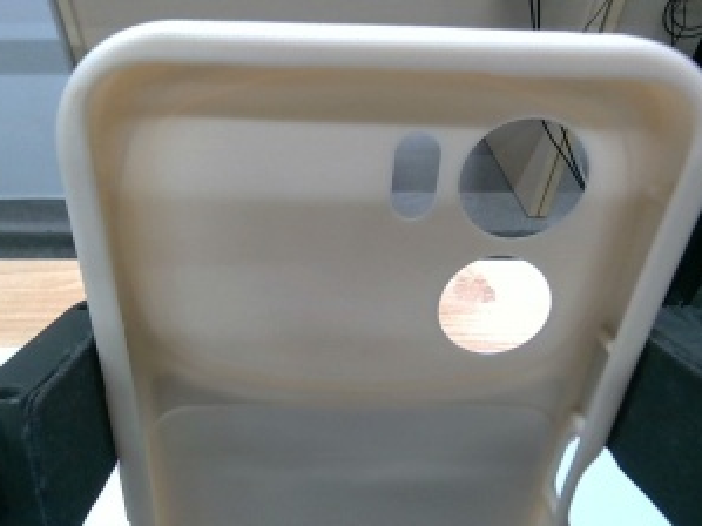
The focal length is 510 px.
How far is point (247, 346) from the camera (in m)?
0.077
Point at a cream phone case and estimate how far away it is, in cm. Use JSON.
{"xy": [390, 292], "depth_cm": 7.3}
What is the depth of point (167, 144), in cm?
6.3
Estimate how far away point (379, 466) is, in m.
0.087
